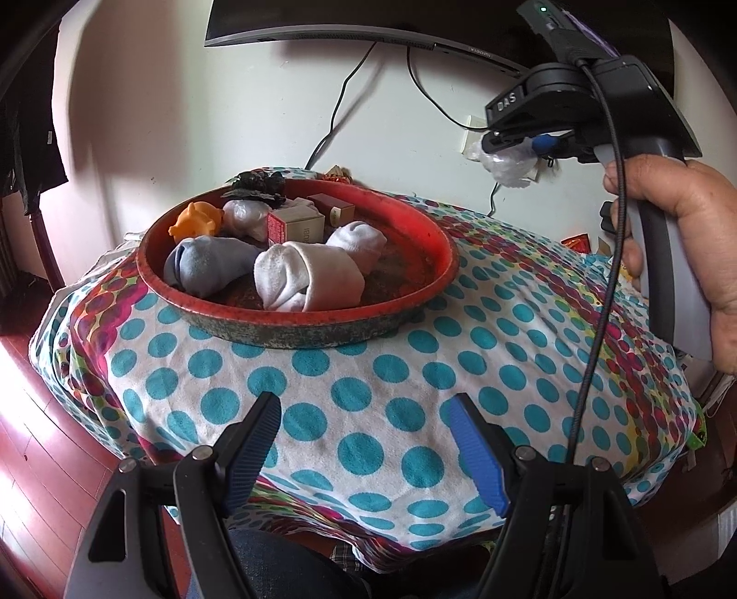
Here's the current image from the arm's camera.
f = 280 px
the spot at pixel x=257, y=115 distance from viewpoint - 44 centimeters
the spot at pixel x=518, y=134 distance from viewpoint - 15 centimeters
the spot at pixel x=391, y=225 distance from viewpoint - 38 centimeters
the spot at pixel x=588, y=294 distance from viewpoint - 35 centimeters
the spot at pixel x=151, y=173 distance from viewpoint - 52 centimeters
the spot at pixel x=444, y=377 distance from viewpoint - 19 centimeters
